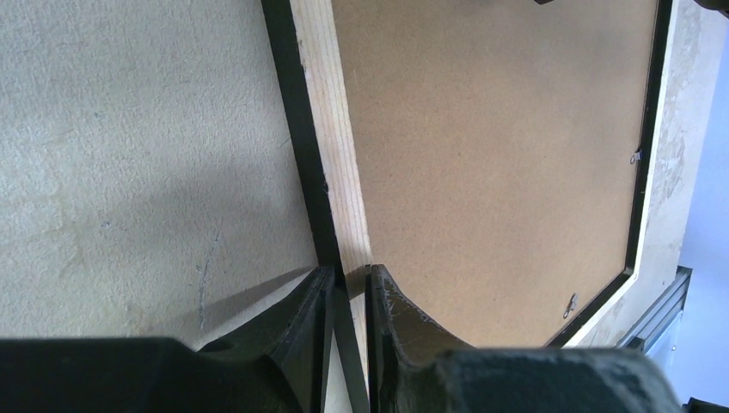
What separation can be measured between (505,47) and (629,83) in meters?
0.172

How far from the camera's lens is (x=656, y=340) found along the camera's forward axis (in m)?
0.541

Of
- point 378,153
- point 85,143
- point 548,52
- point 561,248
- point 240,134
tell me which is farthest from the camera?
point 561,248

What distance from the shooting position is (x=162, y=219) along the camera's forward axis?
118 mm

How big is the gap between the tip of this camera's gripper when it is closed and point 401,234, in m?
0.036

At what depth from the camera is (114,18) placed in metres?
0.100

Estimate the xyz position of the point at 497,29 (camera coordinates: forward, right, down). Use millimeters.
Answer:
(185, 64, -91)

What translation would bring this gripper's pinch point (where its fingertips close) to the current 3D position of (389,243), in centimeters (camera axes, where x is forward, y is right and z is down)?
(2.1, 1.6, -1.0)

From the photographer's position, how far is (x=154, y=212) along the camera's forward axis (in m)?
0.116

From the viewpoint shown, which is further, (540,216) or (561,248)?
(561,248)

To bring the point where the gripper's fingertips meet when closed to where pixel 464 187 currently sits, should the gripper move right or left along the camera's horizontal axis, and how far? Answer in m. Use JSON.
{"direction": "right", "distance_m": 0.057}

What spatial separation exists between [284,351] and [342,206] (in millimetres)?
81

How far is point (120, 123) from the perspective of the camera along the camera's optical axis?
4.16 inches

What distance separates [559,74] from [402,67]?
0.129 meters

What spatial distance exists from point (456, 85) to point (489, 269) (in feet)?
0.368

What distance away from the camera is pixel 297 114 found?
132 millimetres

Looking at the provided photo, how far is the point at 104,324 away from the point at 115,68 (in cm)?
7.7

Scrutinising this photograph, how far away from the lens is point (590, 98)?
0.257 m

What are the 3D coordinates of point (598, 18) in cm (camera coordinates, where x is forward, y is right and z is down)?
(24.2, 15.2, -12.7)

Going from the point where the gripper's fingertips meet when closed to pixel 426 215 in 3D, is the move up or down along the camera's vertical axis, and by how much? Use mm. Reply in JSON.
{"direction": "up", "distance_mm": 22}

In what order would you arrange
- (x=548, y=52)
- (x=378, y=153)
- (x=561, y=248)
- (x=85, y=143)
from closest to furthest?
(x=85, y=143) < (x=378, y=153) < (x=548, y=52) < (x=561, y=248)

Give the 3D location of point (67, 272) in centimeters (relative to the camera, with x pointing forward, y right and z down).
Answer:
(10.6, -8.8, 1.8)

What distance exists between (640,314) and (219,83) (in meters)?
0.581

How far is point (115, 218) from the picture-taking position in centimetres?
11.0

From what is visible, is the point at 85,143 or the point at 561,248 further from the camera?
the point at 561,248

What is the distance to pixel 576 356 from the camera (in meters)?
0.032
